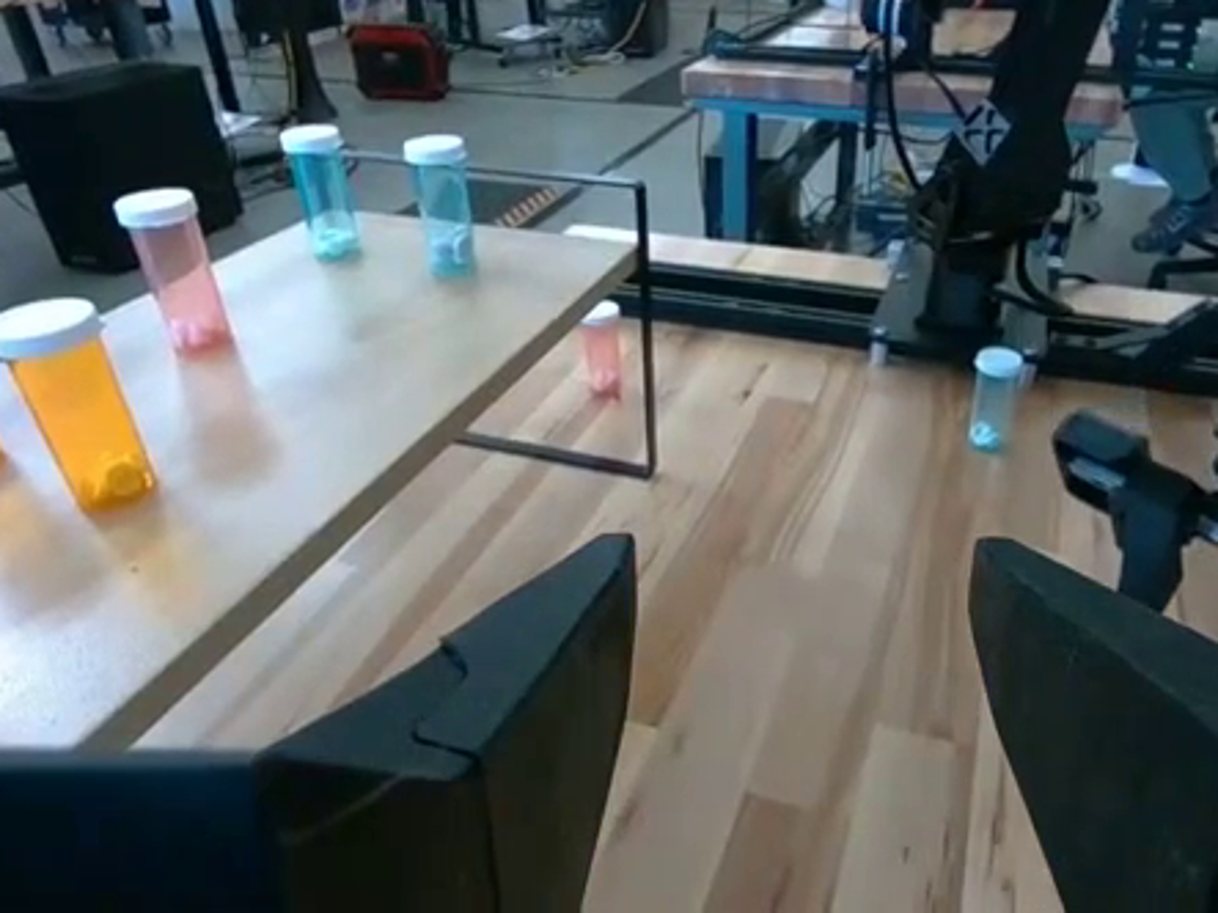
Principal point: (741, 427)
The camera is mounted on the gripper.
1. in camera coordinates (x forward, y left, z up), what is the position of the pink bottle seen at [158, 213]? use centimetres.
[33.3, 22.0, 8.0]
